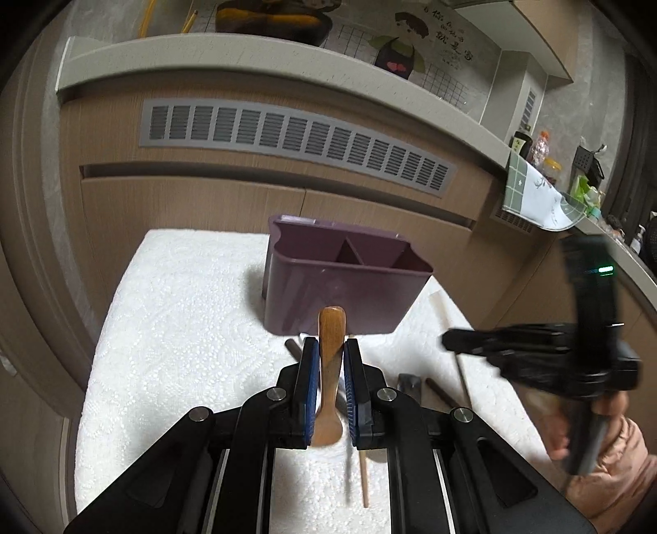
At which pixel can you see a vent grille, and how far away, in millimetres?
x=296, y=140, 357 millimeters
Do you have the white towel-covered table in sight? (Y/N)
Y
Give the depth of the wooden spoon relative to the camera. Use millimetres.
123 millimeters
